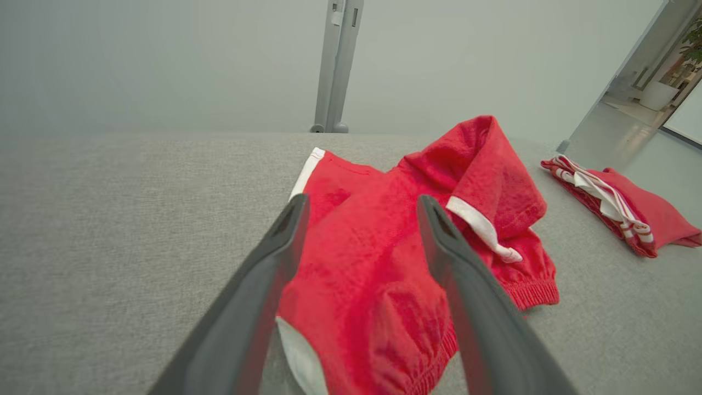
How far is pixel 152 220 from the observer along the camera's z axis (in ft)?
0.66

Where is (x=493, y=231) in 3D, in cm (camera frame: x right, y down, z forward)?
(10.6, 3.2, 19.7)

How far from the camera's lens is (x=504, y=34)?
0.69 meters

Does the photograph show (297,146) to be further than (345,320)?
Yes

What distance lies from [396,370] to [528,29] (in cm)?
89.7

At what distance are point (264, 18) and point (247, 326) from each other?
589 mm

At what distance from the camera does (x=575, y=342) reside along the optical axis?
0.19 metres

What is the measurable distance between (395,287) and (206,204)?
6.70 inches

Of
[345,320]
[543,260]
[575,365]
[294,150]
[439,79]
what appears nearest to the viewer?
[345,320]

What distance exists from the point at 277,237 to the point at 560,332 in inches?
9.28

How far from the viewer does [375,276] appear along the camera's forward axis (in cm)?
16.2

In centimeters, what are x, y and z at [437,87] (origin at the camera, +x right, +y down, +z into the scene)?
(24.1, -28.0, 73.7)

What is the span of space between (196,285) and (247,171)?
0.13 meters

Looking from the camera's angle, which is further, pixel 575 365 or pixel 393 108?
pixel 393 108

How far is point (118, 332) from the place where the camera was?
5.52 inches

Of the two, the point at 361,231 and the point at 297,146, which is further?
the point at 297,146

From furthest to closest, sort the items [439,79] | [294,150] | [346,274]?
[439,79] > [294,150] > [346,274]

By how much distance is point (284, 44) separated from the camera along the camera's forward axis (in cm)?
54.5

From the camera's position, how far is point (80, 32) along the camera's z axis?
425 millimetres

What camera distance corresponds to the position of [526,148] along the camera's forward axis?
51.1 centimetres

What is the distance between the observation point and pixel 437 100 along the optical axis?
76.6 cm

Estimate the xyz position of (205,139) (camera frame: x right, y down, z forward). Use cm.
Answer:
(-17.3, -5.9, 31.6)

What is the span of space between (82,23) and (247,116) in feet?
1.02
